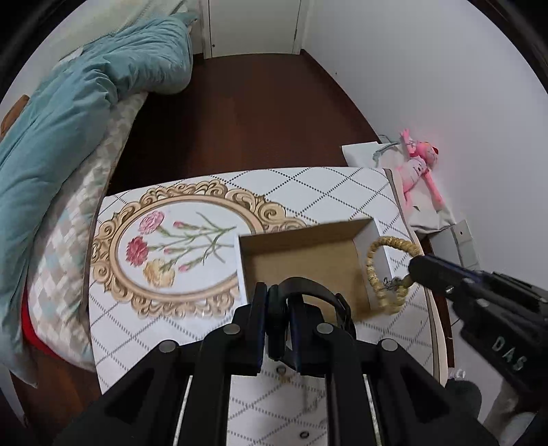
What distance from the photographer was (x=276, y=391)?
22.0cm

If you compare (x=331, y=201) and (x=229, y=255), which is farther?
(x=331, y=201)

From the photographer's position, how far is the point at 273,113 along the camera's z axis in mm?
1051

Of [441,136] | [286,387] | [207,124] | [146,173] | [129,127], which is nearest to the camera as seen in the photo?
[286,387]

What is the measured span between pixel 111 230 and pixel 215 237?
19.4cm

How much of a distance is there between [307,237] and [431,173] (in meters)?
0.717

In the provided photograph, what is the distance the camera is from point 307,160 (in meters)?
0.931

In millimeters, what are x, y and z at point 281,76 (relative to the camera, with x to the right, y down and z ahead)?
(40, -1155, 1253)

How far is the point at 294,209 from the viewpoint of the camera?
32.3 centimetres

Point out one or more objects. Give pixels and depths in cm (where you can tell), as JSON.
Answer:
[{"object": "bead bracelet", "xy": [377, 274]}, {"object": "table", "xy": [343, 192], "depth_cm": 34.5}, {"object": "black band", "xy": [315, 288]}]

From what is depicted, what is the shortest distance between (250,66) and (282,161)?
1.125 m

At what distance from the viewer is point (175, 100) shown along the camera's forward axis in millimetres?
1067

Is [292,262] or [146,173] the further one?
[146,173]

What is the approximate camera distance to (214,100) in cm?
107.3

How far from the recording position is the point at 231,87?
114.1 cm

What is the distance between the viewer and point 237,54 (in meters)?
1.408

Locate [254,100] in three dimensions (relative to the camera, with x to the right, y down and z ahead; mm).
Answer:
(-130, -800, 1092)

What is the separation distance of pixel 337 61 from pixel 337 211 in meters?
1.394
